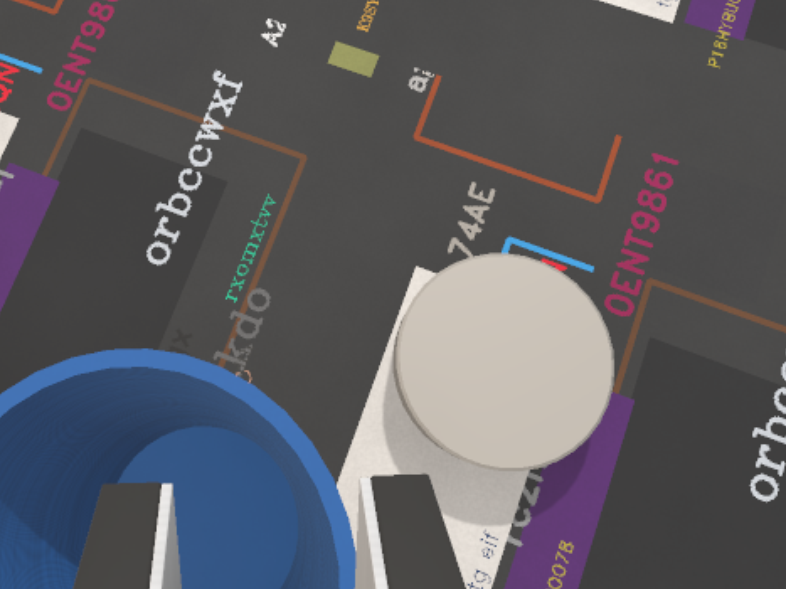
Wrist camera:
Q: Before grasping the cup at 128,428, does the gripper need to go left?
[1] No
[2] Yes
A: 2
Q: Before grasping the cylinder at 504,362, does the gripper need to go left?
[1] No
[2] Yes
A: 1
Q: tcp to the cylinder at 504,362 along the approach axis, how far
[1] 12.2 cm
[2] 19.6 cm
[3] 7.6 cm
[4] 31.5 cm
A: 3
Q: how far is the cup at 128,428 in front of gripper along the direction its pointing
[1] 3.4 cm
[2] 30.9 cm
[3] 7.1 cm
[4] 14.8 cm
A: 3
